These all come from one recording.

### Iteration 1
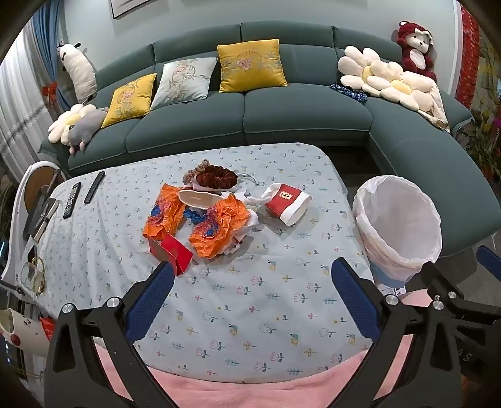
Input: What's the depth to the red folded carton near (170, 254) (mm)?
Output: It's roughly 312 mm from the lens.
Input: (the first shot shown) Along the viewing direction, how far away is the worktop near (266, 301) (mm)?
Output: Maybe 293 mm.
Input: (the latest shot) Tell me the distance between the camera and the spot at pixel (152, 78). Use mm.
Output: 1112 mm from the camera.

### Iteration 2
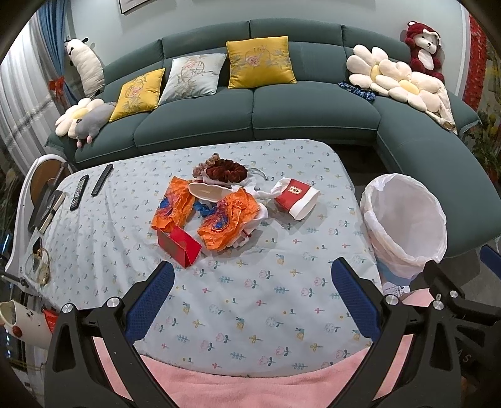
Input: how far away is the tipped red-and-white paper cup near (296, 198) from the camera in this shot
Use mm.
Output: Somewhere near 382 mm.
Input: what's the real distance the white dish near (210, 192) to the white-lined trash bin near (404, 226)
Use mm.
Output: I'd say 562 mm.

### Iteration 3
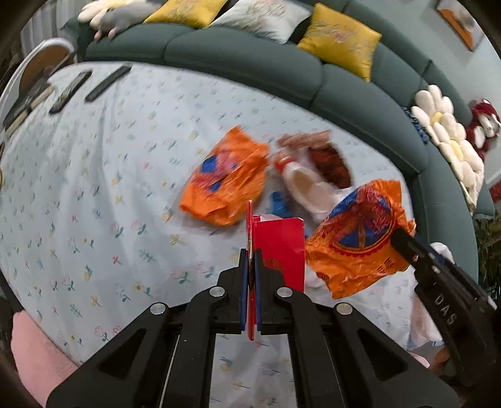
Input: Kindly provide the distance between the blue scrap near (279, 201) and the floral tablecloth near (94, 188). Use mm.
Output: Around 260 mm, point to point.

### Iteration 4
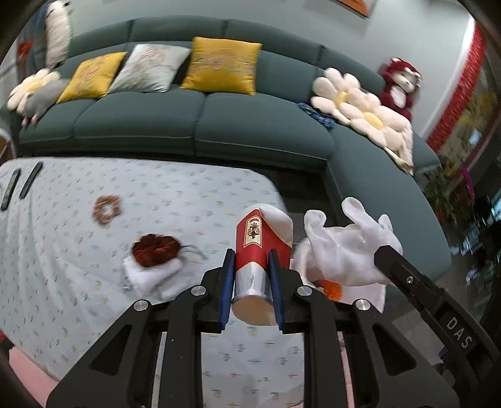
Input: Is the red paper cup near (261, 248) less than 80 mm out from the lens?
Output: no
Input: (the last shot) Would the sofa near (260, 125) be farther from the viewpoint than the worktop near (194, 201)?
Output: yes

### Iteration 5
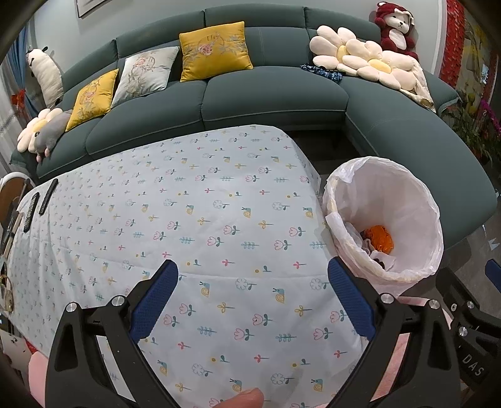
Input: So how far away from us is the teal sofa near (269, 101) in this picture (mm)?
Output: 754 mm, roughly.
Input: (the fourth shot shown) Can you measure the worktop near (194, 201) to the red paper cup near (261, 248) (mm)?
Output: It comes to 338 mm.
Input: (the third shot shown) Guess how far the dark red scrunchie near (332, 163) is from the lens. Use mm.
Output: 236 mm from the camera.
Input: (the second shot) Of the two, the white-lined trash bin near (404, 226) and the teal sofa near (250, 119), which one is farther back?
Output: I'd go with the teal sofa.
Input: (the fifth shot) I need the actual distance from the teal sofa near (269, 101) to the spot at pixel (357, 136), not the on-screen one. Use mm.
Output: It's about 420 mm.
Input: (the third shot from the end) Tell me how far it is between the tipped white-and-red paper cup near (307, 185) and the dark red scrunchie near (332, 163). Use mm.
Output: Just about 55 mm.
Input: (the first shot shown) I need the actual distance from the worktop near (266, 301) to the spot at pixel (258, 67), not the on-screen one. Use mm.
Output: Close to 1234 mm.
